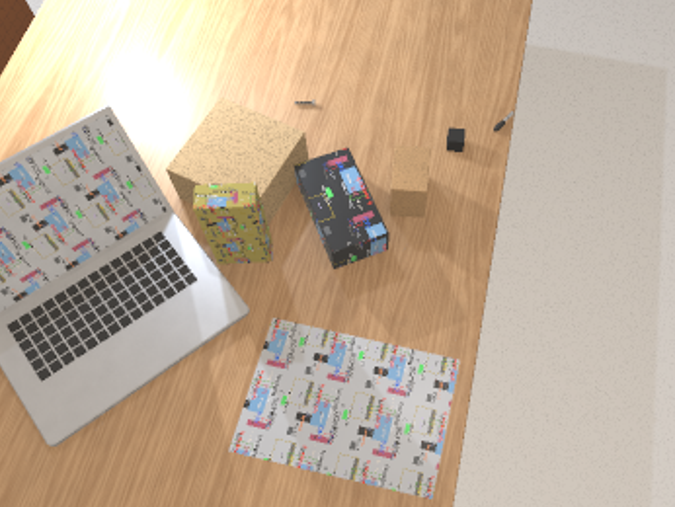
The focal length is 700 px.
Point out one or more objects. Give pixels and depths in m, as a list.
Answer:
- box [342,207]: 1.125 m

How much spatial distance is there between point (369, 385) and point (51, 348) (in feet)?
1.561

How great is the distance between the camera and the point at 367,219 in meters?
1.113

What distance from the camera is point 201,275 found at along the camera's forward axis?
113.6cm

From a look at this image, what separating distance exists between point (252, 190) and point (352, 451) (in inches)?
15.70

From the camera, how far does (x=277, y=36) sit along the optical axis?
1.375 metres

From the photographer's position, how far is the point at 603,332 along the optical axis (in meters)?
1.761

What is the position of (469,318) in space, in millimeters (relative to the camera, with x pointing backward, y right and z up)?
(-1091, 208, -103)

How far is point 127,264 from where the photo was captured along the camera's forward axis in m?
1.151

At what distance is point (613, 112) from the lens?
2078 mm

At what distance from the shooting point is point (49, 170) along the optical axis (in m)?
1.059

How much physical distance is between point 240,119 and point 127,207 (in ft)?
0.745

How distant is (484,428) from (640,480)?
1.262ft

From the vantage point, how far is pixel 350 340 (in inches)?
42.75

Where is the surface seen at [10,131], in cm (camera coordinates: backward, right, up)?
(-129.6, -56.4, 21.2)
